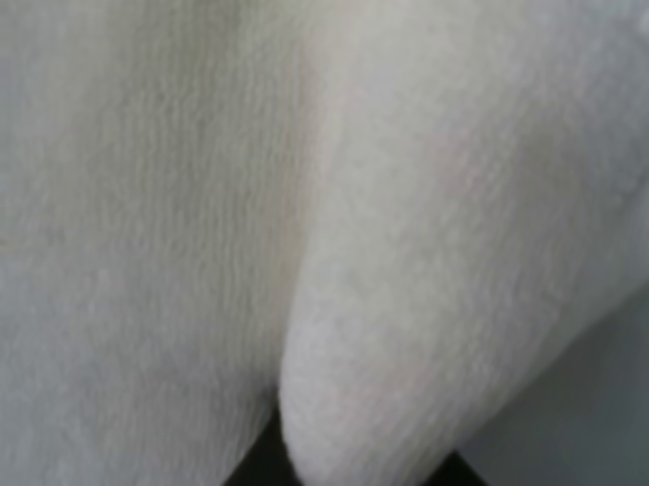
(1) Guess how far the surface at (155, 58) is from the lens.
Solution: 8.8 cm.
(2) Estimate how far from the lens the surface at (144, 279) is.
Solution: 9.4 cm.
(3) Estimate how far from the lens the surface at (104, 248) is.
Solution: 9.3 cm.
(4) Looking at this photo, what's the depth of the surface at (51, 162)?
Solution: 9.1 cm.
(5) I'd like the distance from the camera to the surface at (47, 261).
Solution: 9.4 cm.
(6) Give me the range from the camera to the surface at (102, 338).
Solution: 9.6 cm.
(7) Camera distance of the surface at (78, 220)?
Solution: 9.3 cm.
